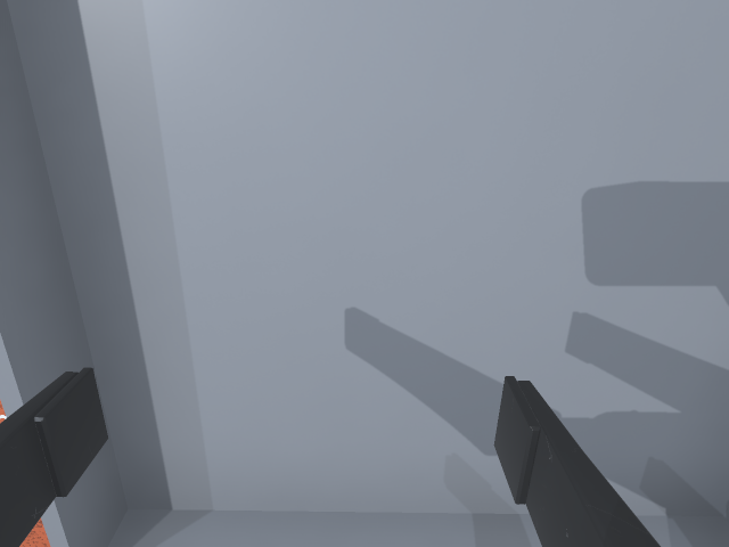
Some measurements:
the tray at (x=367, y=259) camera depth (centimetres) = 15.7
real distance the spot at pixel (x=248, y=137) to the tray at (x=367, y=259) (centimetres) = 5.3
distance from camera to the spot at pixel (x=248, y=137) (centimetres) = 14.2
the spot at pixel (x=273, y=122) camera distance (centimetres) = 14.0
the spot at pixel (x=223, y=374) vs the spot at pixel (x=114, y=107) depth delta (centimetres) = 3.7
range to the spot at pixel (x=101, y=149) (centimetres) = 14.3
the spot at pixel (x=107, y=226) depth (from camera) (centimetres) = 15.2
